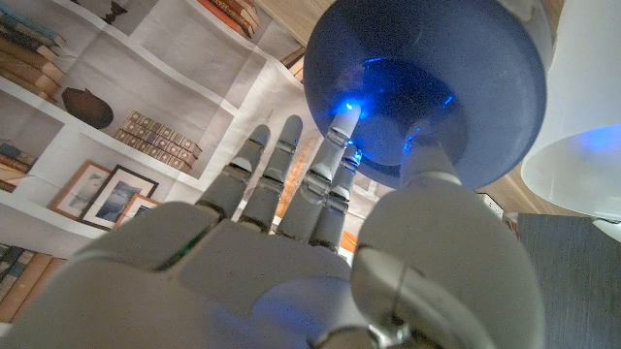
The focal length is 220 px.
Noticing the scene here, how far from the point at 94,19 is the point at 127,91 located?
129mm

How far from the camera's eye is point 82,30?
0.390m

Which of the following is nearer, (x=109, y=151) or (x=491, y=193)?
(x=109, y=151)

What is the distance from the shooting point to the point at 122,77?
15.96 inches

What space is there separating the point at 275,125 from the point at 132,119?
0.892 ft

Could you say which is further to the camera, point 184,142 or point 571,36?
point 184,142

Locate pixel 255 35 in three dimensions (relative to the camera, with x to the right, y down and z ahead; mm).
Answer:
(-137, -319, 510)

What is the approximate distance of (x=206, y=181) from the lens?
0.453 m

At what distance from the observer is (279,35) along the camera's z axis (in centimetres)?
53.4

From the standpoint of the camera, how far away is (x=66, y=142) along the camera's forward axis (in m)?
0.369

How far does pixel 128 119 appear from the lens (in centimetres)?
40.5

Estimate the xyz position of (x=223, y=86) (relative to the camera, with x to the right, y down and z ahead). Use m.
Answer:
(-0.197, -0.192, 0.472)

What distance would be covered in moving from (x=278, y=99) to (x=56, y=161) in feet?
1.351

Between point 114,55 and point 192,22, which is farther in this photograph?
point 192,22

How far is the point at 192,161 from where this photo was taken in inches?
17.45

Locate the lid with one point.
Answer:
(427, 88)

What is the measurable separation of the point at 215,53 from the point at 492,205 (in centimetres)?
98.6

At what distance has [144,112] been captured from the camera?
415 mm
